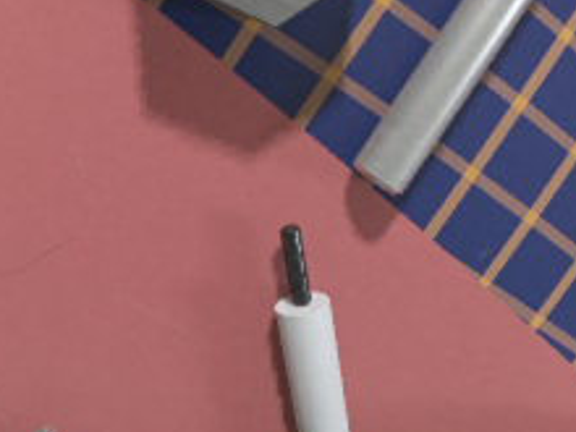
- Quick one: depth of the plug at (312, 373)?
- 12.1 cm
- Range to pixel (242, 357)?
- 12.9 cm
- Estimate how far from the lens pixel (464, 278) is.
- 13.1 cm
- Is pixel (553, 184) less than 28 cm out from the lens? Yes or no?
- yes
- i need the depth for pixel (407, 61)
- 11.9 cm
- Less than 17 cm from the camera: is that where pixel (472, 134) is? Yes or no?
- yes
- Any idea how far pixel (242, 357) is from the plug at (312, 373)?
- 1.5 cm
- How far is pixel (407, 61) located from pixel (553, 184)?
- 3.7 cm
